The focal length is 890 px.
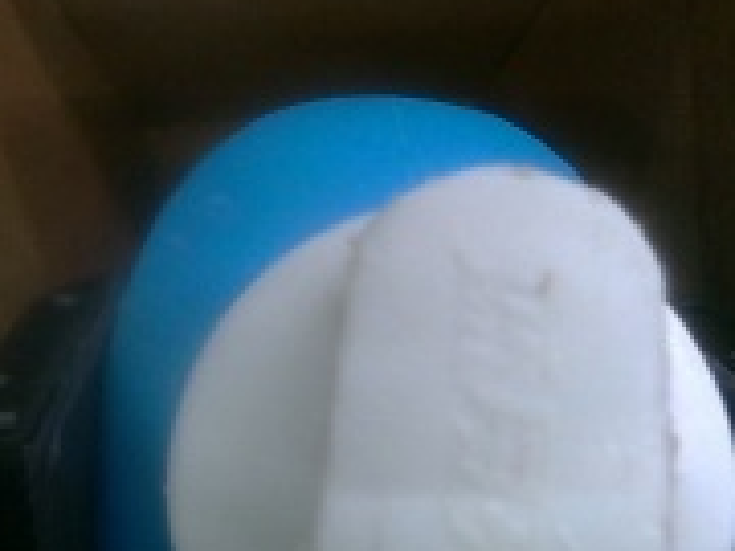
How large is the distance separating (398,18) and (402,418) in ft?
0.41

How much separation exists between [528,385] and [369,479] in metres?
0.01

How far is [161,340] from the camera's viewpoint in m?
0.08

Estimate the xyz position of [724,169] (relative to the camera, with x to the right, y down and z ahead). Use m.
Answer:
(0.042, -0.013, 0.111)

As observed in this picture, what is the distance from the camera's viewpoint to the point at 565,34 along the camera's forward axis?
160 millimetres

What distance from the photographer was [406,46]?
0.18 metres

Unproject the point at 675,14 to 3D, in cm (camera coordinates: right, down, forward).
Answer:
(4.0, -3.4, 12.1)

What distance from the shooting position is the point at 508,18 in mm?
173

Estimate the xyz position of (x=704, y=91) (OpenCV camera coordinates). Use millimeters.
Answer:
(41, -23, 115)

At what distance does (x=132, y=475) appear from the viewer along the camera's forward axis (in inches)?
3.11

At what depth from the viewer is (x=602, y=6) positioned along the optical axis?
0.14 meters

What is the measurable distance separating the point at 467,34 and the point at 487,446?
5.26 inches

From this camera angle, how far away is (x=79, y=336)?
83 mm

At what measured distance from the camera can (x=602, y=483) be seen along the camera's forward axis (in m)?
0.06

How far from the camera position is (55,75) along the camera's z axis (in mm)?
137
